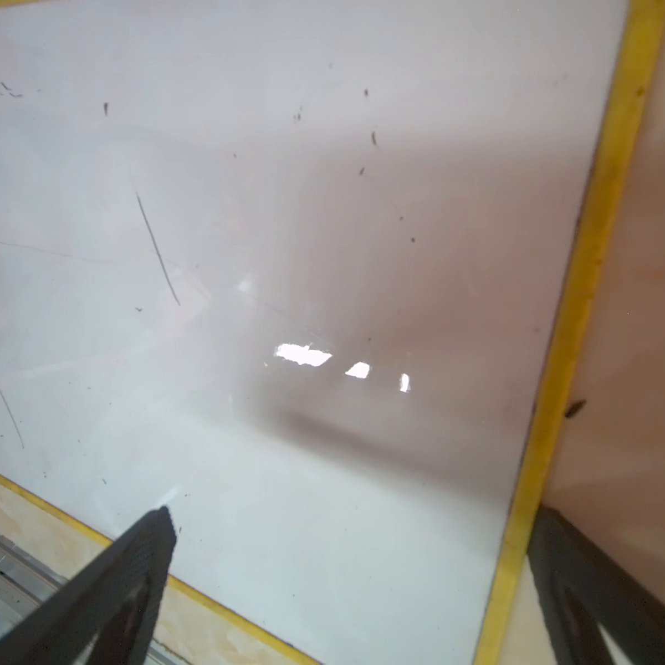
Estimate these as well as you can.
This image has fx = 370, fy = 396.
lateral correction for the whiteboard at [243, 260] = left
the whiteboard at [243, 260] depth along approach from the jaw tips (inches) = 1.8
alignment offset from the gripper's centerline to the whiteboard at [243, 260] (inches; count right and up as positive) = -1.2, 2.1
